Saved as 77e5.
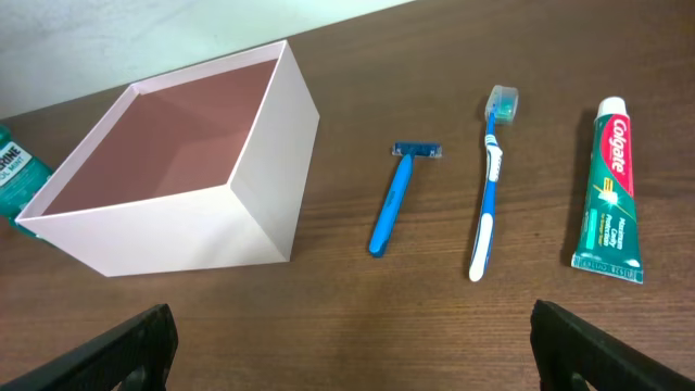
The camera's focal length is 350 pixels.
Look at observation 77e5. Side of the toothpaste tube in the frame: right.
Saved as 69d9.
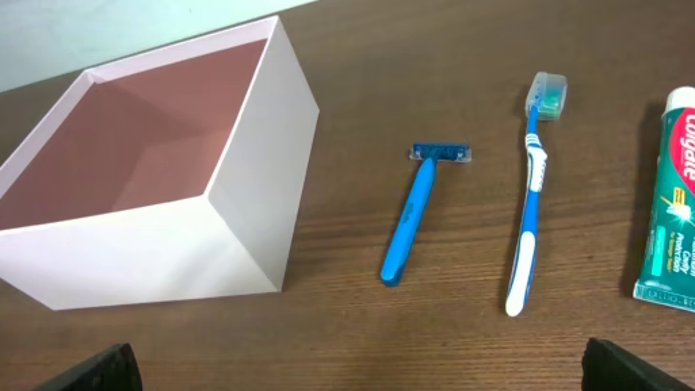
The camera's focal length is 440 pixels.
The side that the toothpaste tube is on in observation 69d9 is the right.
